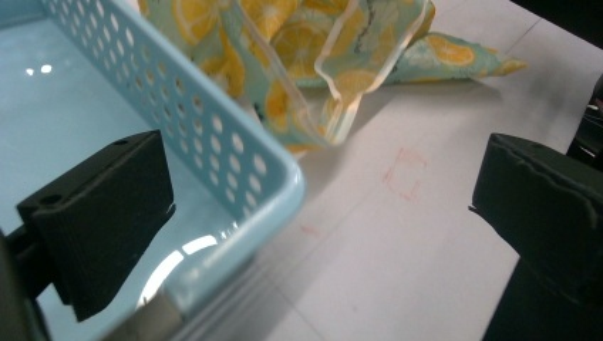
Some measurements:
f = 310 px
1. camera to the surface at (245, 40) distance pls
Estimated at 18.6 cm.
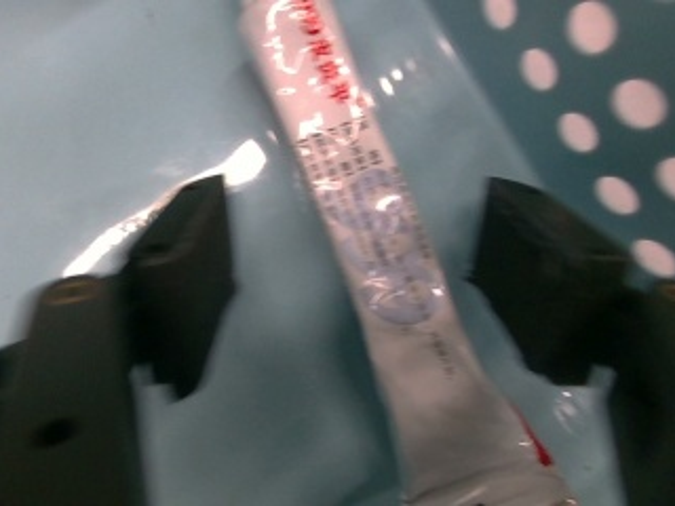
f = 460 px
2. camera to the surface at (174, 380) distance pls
Estimated at 7.6 cm.
